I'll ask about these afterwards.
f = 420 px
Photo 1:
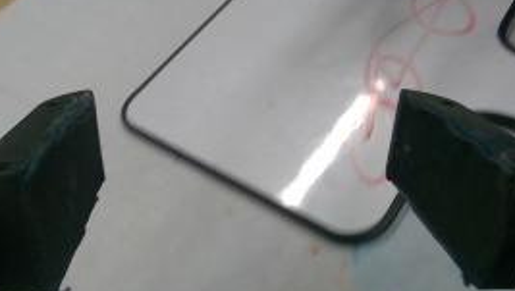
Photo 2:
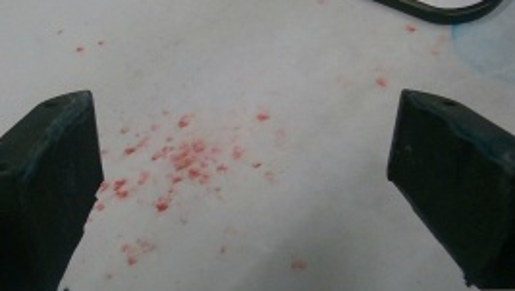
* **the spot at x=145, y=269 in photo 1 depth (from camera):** 6.9 inches
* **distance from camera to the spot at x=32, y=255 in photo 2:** 2.5 inches
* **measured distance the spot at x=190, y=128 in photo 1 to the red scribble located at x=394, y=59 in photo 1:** 4.3 inches
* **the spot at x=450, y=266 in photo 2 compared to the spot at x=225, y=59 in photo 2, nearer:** the spot at x=450, y=266 in photo 2
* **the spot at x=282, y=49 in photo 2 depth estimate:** 7.0 inches
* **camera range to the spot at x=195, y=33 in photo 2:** 7.6 inches
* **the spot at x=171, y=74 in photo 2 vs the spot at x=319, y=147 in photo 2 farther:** the spot at x=171, y=74 in photo 2
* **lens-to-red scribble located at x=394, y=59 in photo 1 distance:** 8.5 inches
